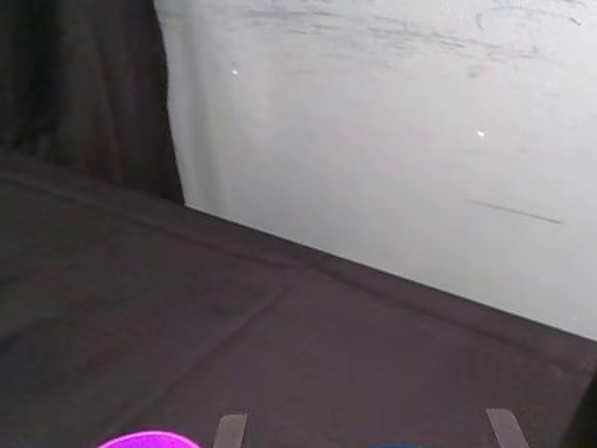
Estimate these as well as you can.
How far away from the viewer does point (586, 86) sit?
=> 58 cm
Work out how far point (9, 393) is from the camera's viewpoint.
=> 40 cm
Point (208, 193) closer than point (54, 294)? Yes or no?
=> no
camera to point (432, 114) distance pls
=> 71 cm
